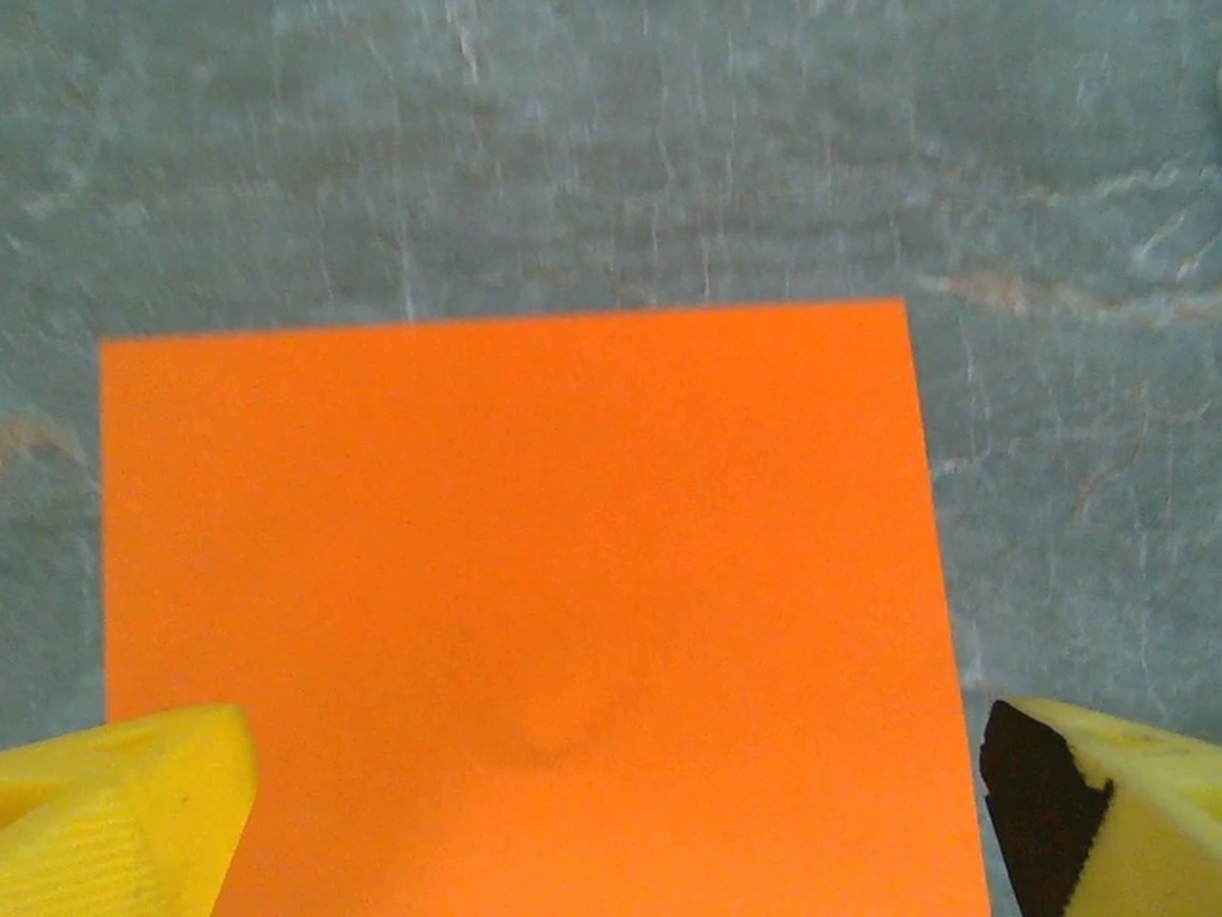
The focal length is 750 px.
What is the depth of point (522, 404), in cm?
17.9
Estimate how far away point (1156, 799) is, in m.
0.065
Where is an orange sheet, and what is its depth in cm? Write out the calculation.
Pixel: (566, 602)
Edges: (108, 651), (943, 606)
Span in the image = √((943 − 108)² + (651 − 606)²) = 836 px
True span ≈ 19.4 cm
Depth = focal length × true span ÷ span in the image = 750 × 19.4 ÷ 836 = 17.4 cm
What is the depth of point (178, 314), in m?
0.172
